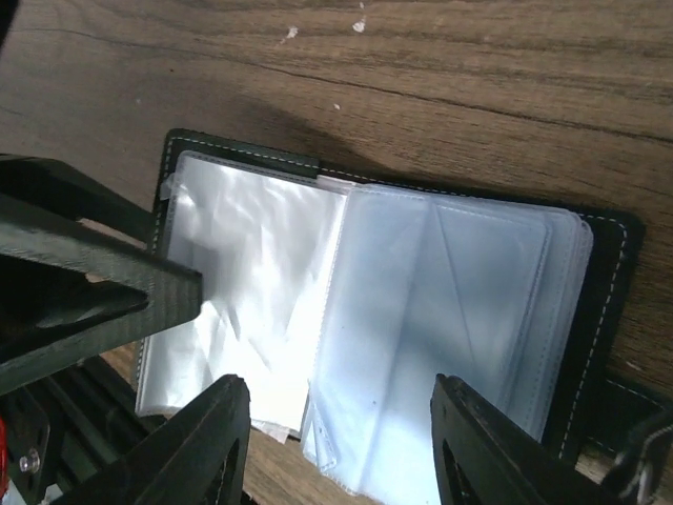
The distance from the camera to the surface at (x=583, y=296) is 4.3 inches.
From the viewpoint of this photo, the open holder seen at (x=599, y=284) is 4.3 inches away.
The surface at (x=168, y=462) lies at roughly 2.2 inches from the camera.
